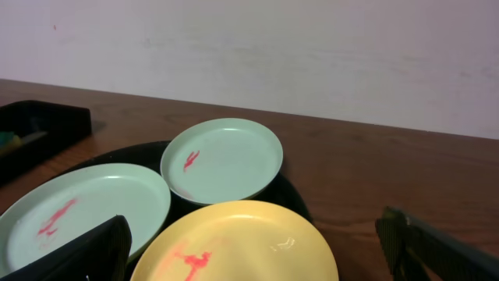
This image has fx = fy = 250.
If the gripper moves 6.1 centimetres in the direction it points, is it still short of the yellow plate seen at (242, 240), or not?
(A) Yes
(B) No
A
Before grasping the yellow plate seen at (242, 240), what lateral and vertical alignment move is needed?
(A) 1 centimetre to the left and 14 centimetres up
(B) 1 centimetre to the left and 14 centimetres down
B
